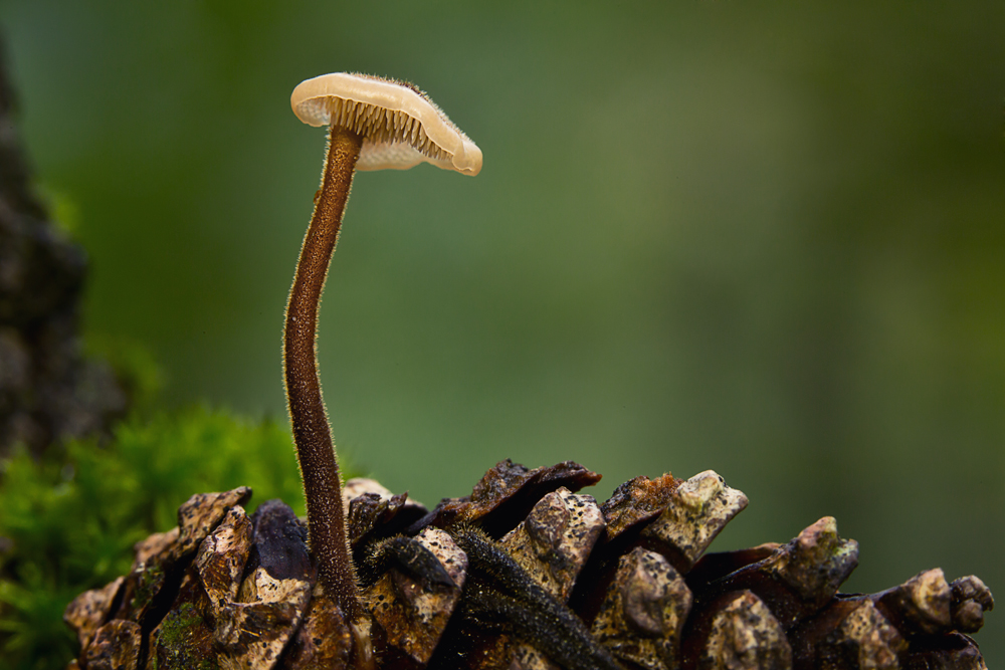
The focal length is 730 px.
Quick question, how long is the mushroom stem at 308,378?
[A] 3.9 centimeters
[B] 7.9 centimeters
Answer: [A]
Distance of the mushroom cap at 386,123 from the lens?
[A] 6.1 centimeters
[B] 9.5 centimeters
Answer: [A]
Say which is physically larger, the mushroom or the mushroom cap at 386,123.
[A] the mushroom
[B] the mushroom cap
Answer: [A]
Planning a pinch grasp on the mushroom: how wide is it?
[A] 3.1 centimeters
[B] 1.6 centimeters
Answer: [B]
